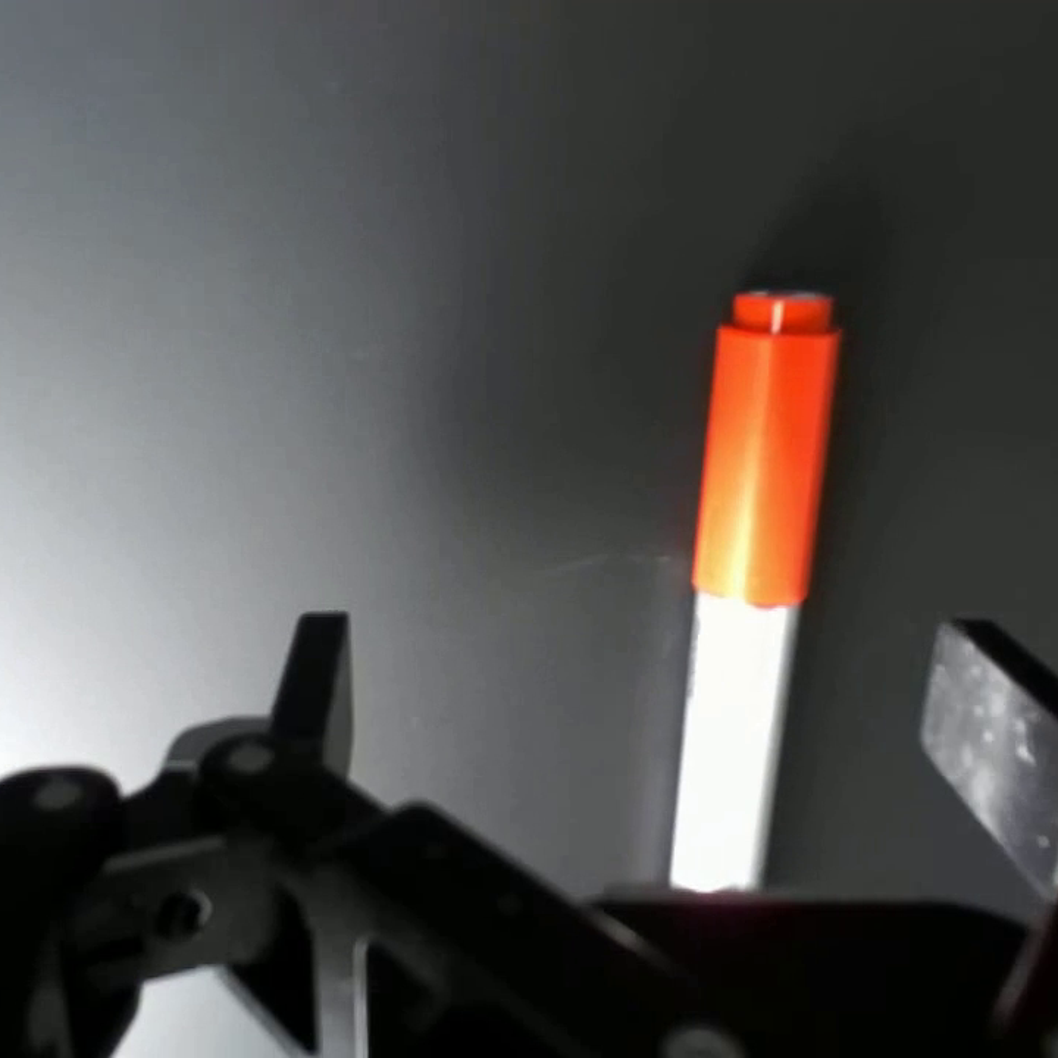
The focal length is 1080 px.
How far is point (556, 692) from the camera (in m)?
0.200
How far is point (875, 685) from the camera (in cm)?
20.4
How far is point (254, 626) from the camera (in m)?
0.192
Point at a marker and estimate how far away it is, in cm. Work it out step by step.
Pixel: (775, 350)
Edges: (694, 585), (804, 597)
Size in pixels = sqrt((804 - 694)**2 + (597 - 585)**2) = 111 px
Actual size ~ 1.8 cm
Depth = focal length * actual size / size in pixels = 1080 * 1.8 / 111 = 17.5 cm
